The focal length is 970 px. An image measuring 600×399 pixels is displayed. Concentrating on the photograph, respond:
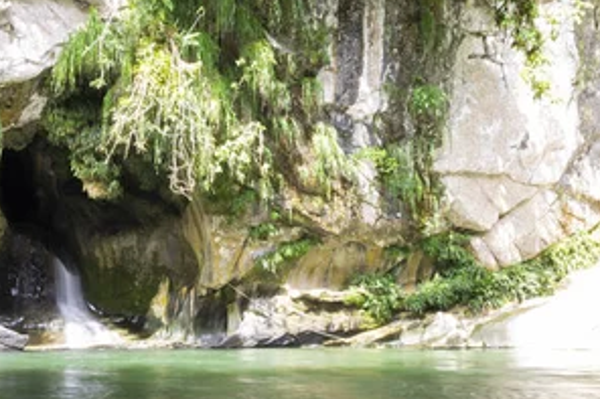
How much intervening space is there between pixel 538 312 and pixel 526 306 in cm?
22

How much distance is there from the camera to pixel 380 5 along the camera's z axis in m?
17.2

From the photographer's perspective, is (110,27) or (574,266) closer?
(110,27)

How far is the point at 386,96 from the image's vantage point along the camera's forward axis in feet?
56.7

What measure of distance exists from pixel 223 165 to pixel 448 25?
17.1 feet

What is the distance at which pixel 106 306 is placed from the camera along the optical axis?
17.9 metres

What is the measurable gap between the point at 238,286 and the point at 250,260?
0.59 metres

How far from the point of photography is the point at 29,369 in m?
10.7

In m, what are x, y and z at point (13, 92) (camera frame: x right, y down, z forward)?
(-4.38, -1.64, 14.48)

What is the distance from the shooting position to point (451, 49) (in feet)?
57.9

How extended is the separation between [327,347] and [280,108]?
4.07 m

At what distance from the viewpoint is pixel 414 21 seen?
1747cm

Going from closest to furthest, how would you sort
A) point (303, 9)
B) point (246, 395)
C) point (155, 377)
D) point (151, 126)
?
point (246, 395), point (155, 377), point (151, 126), point (303, 9)

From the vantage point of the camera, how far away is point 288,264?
16.9 metres

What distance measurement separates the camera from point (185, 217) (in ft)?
56.1

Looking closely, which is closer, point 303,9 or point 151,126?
point 151,126

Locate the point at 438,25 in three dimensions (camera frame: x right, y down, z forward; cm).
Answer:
(243, -309, 1757)

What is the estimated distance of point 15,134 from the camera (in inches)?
622

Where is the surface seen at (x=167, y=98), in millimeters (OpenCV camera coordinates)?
(-1918, -1466, 13931)

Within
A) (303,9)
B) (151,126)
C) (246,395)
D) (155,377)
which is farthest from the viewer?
(303,9)

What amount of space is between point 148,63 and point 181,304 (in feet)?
16.9

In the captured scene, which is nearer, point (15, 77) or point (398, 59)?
point (15, 77)

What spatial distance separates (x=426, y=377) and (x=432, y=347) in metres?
6.68
